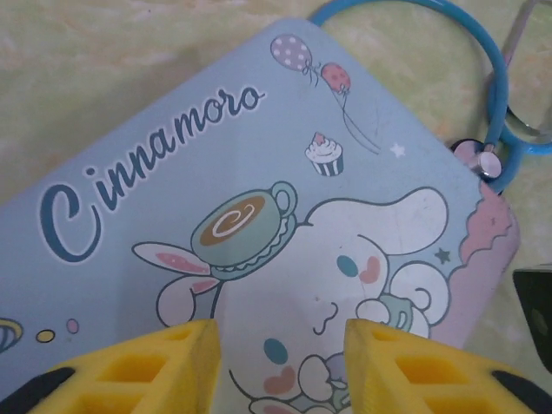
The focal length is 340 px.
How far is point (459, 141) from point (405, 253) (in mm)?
150

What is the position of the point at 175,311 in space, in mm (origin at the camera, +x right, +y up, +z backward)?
(-28, -29, -96)

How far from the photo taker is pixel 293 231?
0.110 m

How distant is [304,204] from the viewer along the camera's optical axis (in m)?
0.113

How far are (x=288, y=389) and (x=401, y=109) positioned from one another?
0.108 metres

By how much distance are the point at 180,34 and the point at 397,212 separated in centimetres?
17.7

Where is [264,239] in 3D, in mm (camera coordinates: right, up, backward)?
(-4, -10, -107)

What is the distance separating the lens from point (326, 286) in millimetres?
107

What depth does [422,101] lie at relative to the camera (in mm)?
240

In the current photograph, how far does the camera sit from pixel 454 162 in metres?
0.132

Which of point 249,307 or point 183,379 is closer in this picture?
point 183,379

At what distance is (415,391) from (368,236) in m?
0.062

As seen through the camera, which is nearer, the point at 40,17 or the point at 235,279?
the point at 235,279

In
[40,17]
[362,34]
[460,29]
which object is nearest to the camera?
[40,17]

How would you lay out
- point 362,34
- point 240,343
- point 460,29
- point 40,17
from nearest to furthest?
point 240,343, point 40,17, point 362,34, point 460,29

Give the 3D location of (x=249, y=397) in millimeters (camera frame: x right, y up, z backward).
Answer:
(-7, -54, -95)

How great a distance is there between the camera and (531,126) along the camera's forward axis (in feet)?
0.837

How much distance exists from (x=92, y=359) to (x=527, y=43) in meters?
0.374

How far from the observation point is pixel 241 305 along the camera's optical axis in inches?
3.93

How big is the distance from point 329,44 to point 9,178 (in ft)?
0.532

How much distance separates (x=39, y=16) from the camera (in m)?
0.195

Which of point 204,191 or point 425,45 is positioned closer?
point 204,191

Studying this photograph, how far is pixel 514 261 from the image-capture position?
0.216 metres
